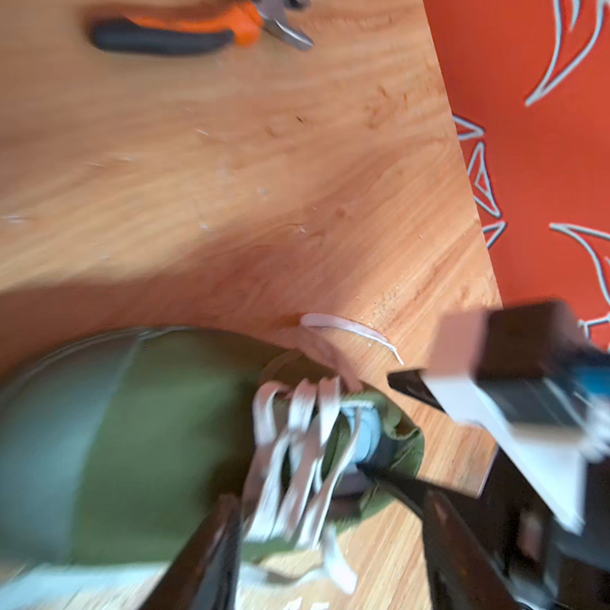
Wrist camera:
Operator: Do we move right or left to line up with the green sneaker @ 149,420? Tell me briefly.
Robot: From what I can see, left.
Operator: fingertips to the green sneaker @ 149,420, forward component along the gripper's axis only in cm? Roughly is fine. Tell me briefly.
Robot: 6 cm forward.
